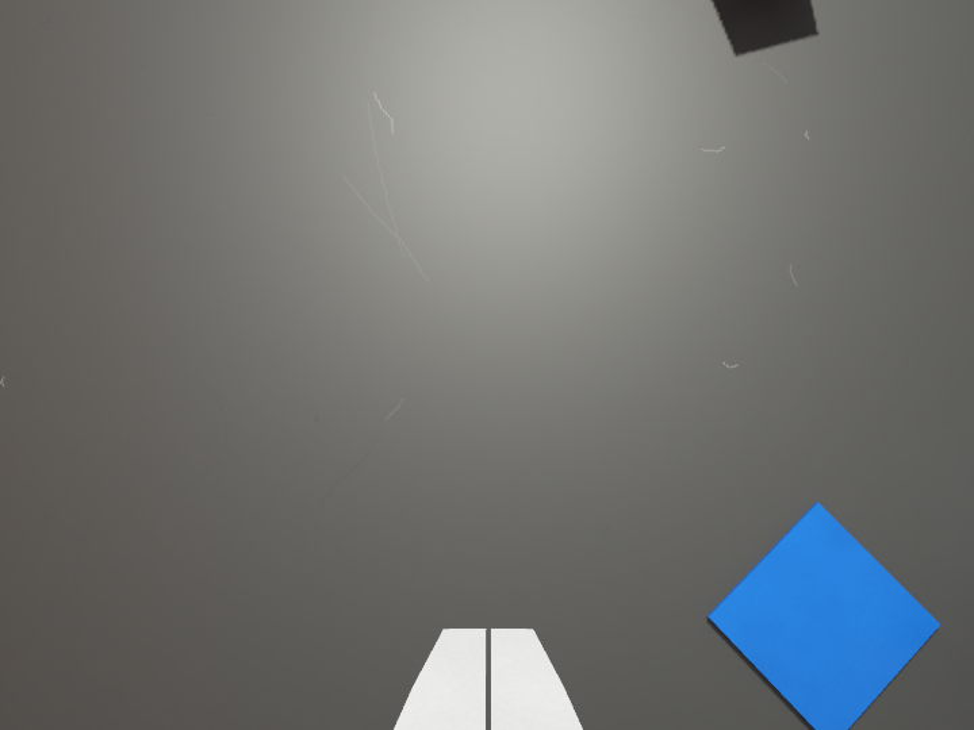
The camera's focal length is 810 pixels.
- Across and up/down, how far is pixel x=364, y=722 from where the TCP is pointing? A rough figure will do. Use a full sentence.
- Lining up the fingers on pixel x=364, y=722 means moving them 4 cm to the left and 10 cm down.
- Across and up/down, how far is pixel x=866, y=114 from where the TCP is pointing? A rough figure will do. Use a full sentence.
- Lining up the fingers on pixel x=866, y=114 means moving them 15 cm to the right and 11 cm up.
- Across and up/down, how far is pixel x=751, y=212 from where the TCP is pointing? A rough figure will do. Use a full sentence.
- Lining up the fingers on pixel x=751, y=212 means moving them 10 cm to the right and 7 cm up.
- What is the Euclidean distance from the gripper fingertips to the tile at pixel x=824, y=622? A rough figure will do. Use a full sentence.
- Measured from the fingertips, the tile at pixel x=824, y=622 is 19 cm away.
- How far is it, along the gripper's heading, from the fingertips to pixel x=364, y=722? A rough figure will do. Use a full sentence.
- Ignoring sideways offset, pixel x=364, y=722 is ahead of the fingertips along the tool axis by 11 cm.
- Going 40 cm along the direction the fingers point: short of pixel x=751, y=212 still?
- No
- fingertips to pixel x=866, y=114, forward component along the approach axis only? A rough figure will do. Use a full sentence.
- The fingertips would come level with pixel x=866, y=114 after a forward move of 21 cm.
